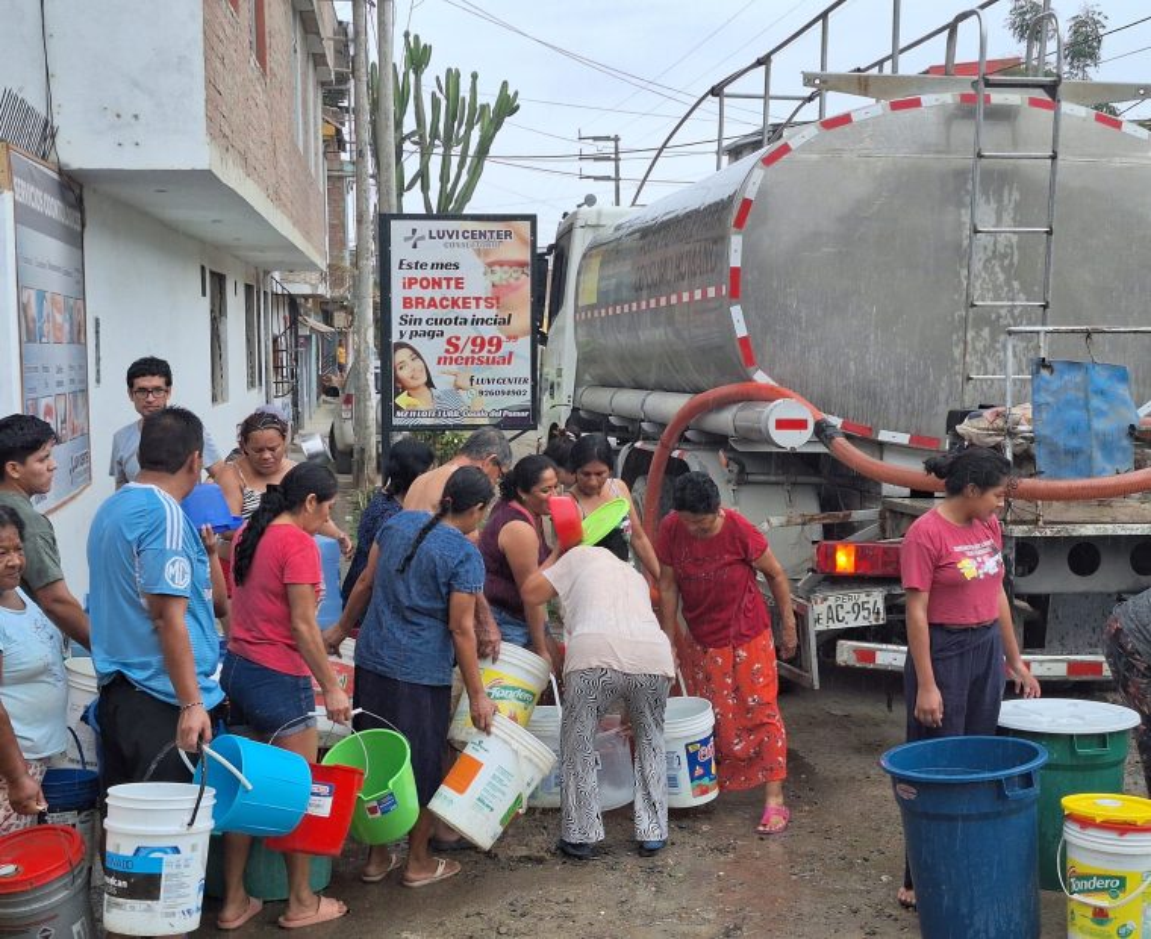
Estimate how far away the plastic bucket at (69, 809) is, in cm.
421.5
